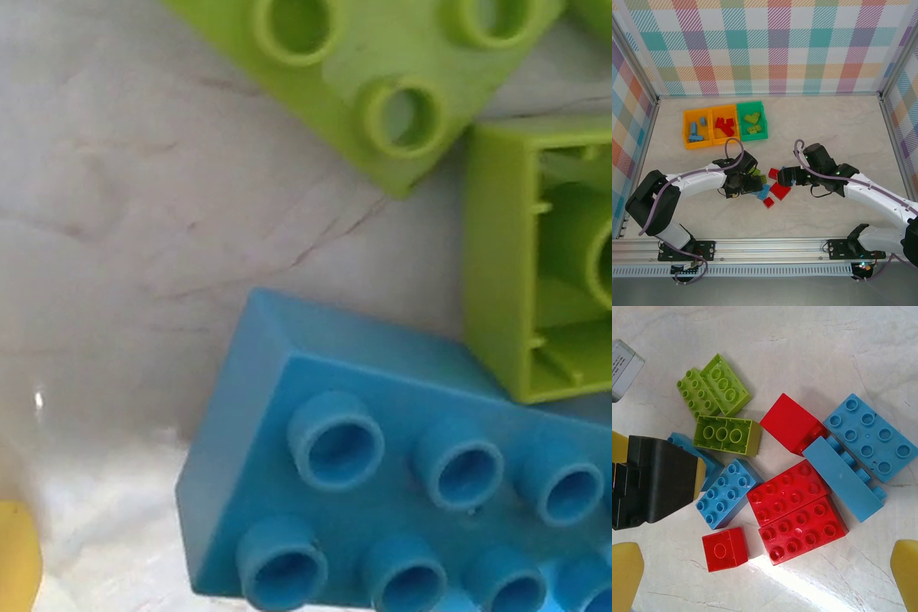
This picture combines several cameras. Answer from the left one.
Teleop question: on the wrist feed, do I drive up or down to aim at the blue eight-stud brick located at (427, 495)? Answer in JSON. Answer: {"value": "up"}
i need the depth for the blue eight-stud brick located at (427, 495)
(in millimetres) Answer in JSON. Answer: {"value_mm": 79}
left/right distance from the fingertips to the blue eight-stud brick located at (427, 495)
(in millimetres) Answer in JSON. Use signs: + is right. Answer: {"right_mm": 9}
